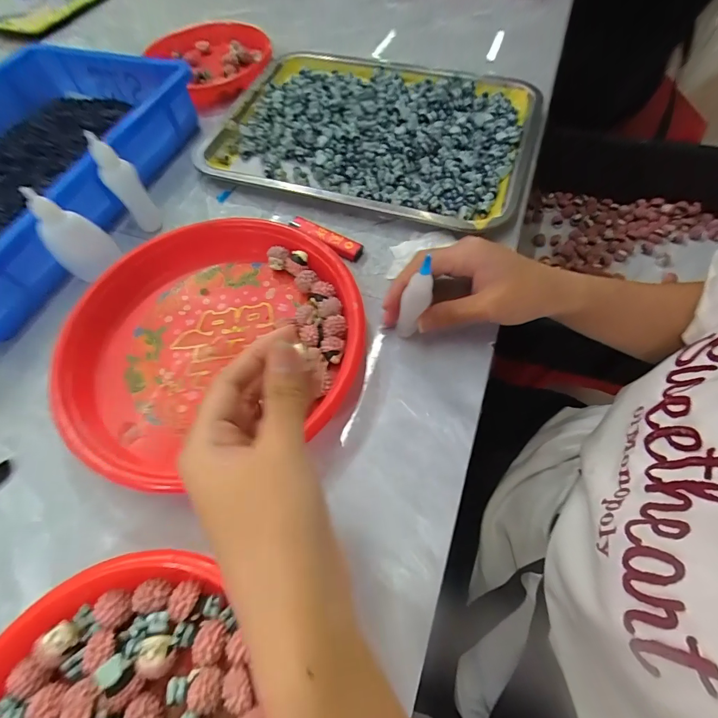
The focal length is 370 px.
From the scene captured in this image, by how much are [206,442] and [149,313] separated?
222mm

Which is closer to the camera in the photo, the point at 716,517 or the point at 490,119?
the point at 716,517

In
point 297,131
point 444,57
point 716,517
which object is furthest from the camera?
point 444,57

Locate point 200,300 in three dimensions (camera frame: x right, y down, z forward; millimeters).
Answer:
(-144, -53, 333)

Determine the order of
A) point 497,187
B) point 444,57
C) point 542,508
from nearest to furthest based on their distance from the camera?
point 542,508 → point 497,187 → point 444,57

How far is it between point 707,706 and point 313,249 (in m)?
0.344

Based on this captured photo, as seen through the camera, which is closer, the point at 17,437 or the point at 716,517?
the point at 716,517

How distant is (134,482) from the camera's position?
23.8 cm

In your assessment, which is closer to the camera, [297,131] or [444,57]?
[297,131]

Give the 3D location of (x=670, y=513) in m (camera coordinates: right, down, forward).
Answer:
(0.163, 0.081, 0.192)

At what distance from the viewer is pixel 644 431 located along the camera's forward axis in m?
0.230

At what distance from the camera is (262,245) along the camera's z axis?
1.136ft

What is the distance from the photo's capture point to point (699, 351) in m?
0.237

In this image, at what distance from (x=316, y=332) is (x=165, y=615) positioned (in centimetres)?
20.3

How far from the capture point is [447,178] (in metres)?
0.377

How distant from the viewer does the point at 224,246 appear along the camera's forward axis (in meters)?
0.349

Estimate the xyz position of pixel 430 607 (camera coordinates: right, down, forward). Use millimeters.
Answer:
(43, 148, 219)

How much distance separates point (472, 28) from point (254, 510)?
0.780m

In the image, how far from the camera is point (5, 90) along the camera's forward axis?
0.460 m

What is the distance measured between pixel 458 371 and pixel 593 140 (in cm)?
70.5

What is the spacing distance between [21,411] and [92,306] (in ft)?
0.319

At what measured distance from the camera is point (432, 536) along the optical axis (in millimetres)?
235

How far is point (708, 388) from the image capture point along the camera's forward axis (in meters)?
0.207
